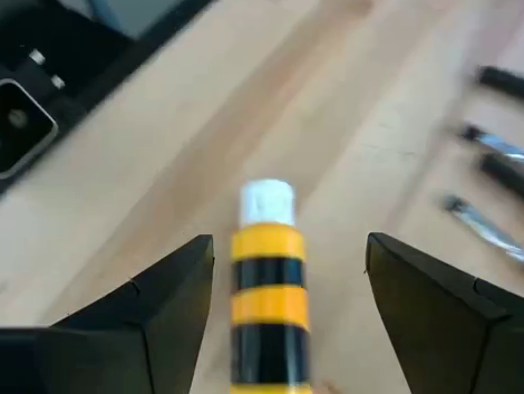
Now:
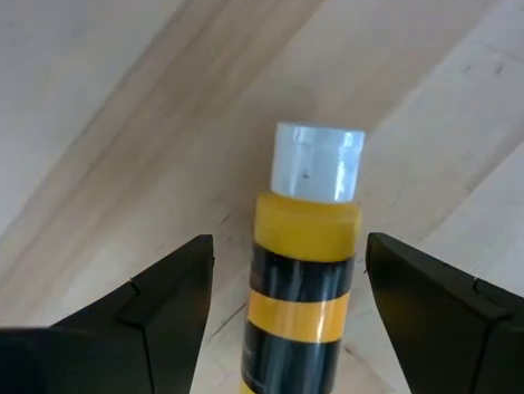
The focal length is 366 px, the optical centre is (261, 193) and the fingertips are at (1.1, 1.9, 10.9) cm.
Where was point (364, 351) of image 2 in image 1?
[340, 386]
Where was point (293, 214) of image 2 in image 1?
[256, 232]
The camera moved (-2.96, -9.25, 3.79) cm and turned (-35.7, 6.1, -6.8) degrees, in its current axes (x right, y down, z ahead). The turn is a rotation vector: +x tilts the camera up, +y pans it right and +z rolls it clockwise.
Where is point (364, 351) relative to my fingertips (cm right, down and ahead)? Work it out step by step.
In image 1: (340, 386)
Lens distortion: small
Without the rotation = (340, 386) rotated by (35.7, -6.1, 6.8) degrees = (285, 146)
Parallax in y = 146 − 351 = -205 px
Pixels from centre = 146 − 193 = -47 px
Depth = (focal length × move down − pixels from centre × move ahead) / parallax = (366 × (-9.25) − (-47) × 3.79) / (-205) = (-3385.5 − (-178.13)) / (-205) = -3207.37 / (-205) = 15.6 cm
Right of the camera = (x − centre x) × depth / focal length = (364 − 261) × 15.6 / 366 = 4.4 cm
Down from the camera = (y − centre y) × depth / focal length = (351 − 193) × 15.6 / 366 = 6.7 cm
From the fingertips = (right, down, depth) − fingertips = (4.4, 6.7, 15.6) − (1.1, 1.9, 10.9) = (3.3, 4.8, 4.7) cm
Between the fingers? no
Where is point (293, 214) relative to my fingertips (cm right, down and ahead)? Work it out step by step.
In image 1: (256, 232)
Lens distortion: small
Without the rotation = (256, 232) rotated by (35.7, -6.1, 6.8) degrees = (222, -19)
Parallax in y = -19 − 214 = -233 px
Pixels from centre = -19 − 193 = -212 px
Depth = (focal length × move down − pixels from centre × move ahead) / parallax = (366 × (-9.25) − (-212) × 3.79) / (-233) = (-3385.5 − (-803.48)) / (-233) = -2582.02 / (-233) = 11.1 cm
Right of the camera = (x − centre x) × depth / focal length = (293 − 261) × 11.1 / 366 = 1.0 cm
Down from the camera = (y − centre y) × depth / focal length = (214 − 193) × 11.1 / 366 = 0.6 cm
From the fingertips = (right, down, depth) − fingertips = (1.0, 0.6, 11.1) − (1.1, 1.9, 10.9) = (-0.1, -1.3, 0.2) cm
Between the fingers? maybe
